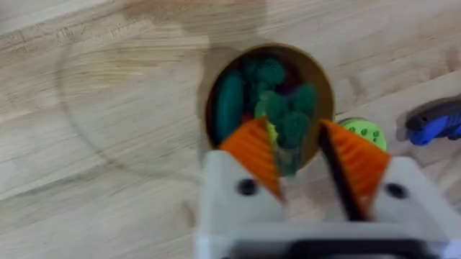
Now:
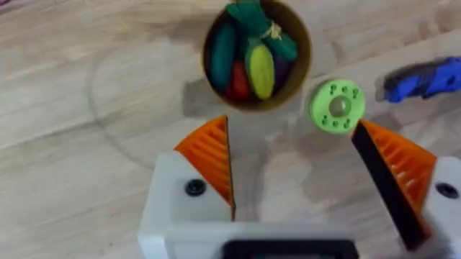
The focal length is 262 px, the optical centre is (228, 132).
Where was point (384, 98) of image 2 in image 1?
[405, 137]
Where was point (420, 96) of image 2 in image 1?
[446, 137]
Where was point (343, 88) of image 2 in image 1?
[363, 131]
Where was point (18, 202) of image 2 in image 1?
out of view
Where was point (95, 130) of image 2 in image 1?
[79, 186]
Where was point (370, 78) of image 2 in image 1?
[391, 116]
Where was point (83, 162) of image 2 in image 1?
[67, 222]
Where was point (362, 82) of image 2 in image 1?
[383, 119]
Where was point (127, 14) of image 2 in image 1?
[111, 50]
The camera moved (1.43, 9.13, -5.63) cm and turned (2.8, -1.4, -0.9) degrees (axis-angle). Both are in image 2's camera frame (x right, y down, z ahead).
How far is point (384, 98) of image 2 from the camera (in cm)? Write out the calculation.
In image 1: (405, 137)
Lens distortion: small
With the camera's turn undone = (405, 137) rotated by (-2.8, 1.4, 0.9) degrees = (415, 153)
Shift in y = 153 - 98 = 55 px
Pixels from centre = 153 - 132 = 21 px
Depth = (focal length * move down - pixels from centre * move ahead) / shift = (262 * 9.13 - 21 * (-5.63)) / 55 = (2392.06 - (-118.23)) / 55 = 2510.29 / 55 = 45.6 cm
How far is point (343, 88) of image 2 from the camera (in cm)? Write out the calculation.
In image 1: (363, 131)
Lens distortion: small
With the camera's turn undone = (363, 131) rotated by (-2.8, 1.4, 0.9) degrees = (371, 146)
Shift in y = 146 - 88 = 58 px
Pixels from centre = 146 - 132 = 14 px
Depth = (focal length * move down - pixels from centre * move ahead) / shift = (262 * 9.13 - 14 * (-5.63)) / 58 = (2392.06 - (-78.82)) / 58 = 2470.88 / 58 = 42.6 cm
